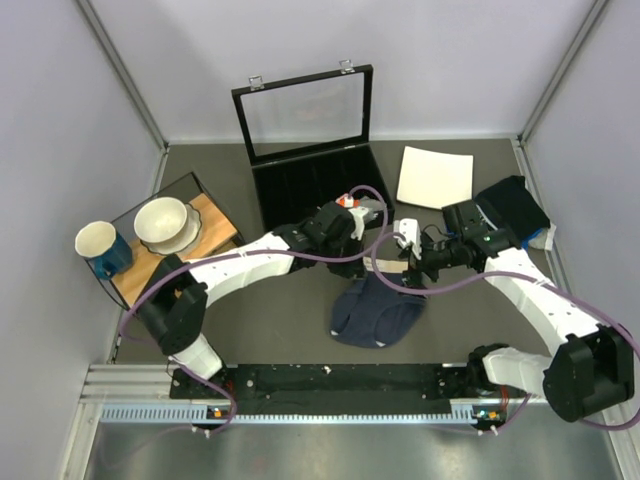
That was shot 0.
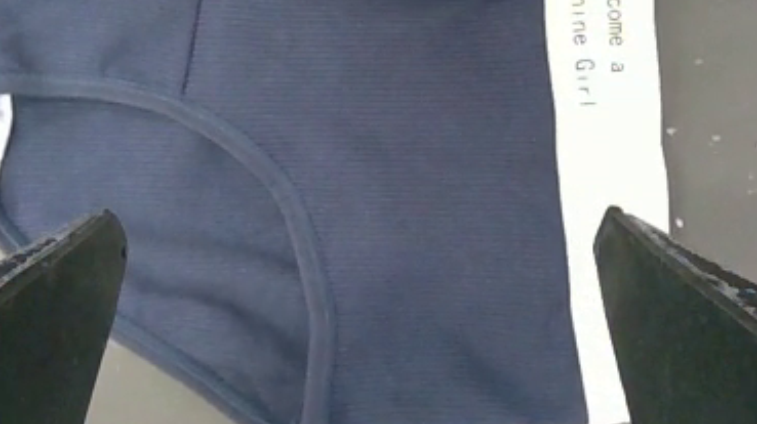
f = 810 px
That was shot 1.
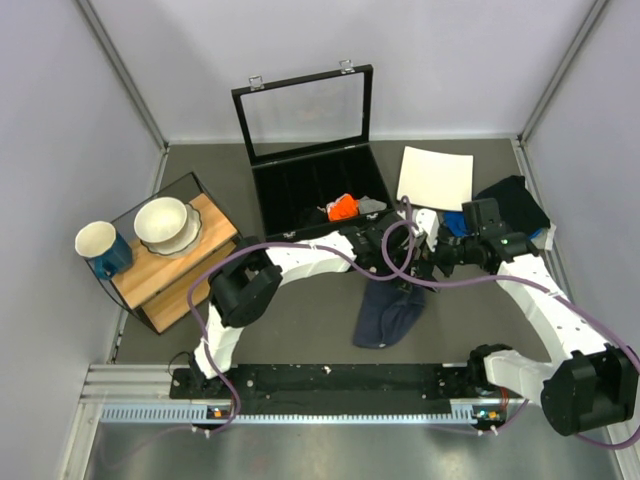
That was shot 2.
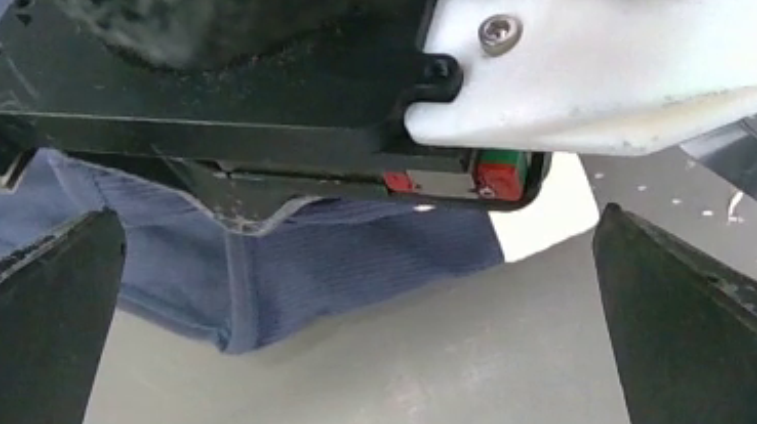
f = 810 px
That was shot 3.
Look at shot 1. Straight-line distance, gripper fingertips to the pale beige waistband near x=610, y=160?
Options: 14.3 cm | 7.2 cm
14.3 cm
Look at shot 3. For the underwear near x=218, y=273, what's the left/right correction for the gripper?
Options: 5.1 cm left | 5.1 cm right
5.1 cm left
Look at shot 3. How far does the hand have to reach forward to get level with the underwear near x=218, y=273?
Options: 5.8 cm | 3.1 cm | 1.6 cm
5.8 cm
